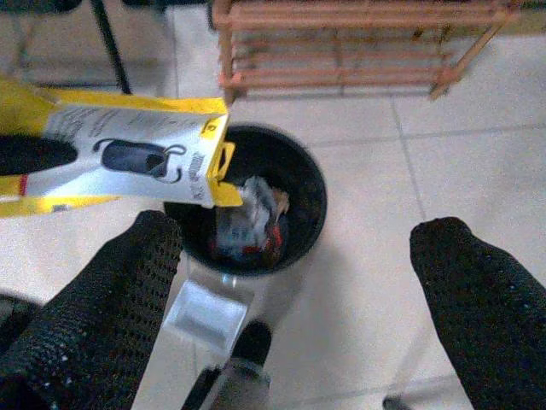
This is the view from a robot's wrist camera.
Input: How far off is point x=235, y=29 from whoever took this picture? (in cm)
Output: Approx. 61.6 centimetres
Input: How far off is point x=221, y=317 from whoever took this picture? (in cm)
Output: Approx. 67.2 centimetres
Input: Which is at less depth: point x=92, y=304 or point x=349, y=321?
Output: Point x=92, y=304
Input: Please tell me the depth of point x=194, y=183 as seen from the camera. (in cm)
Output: Approx. 30.3 centimetres
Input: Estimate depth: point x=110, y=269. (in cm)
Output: Approx. 6.9 centimetres
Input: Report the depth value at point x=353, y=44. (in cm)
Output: Approx. 91.7 centimetres
